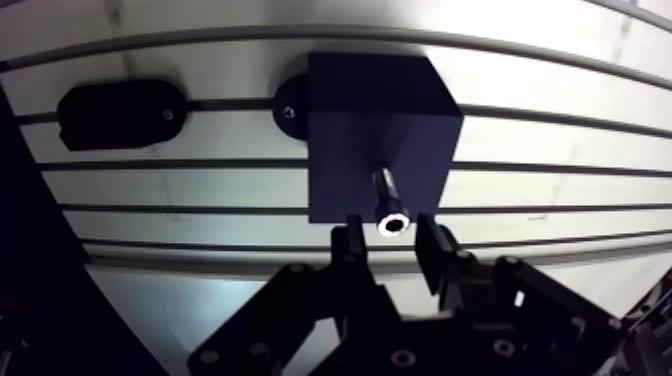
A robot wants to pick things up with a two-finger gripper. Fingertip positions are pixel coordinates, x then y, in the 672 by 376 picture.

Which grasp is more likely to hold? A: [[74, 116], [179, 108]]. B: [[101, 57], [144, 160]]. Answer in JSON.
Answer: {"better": "B", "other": "too_narrow"}

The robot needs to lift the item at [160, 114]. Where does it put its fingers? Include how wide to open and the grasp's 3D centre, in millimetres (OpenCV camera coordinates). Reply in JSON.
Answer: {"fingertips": [[110, 68], [124, 151]], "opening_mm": 68, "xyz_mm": [-142, -55, 236]}

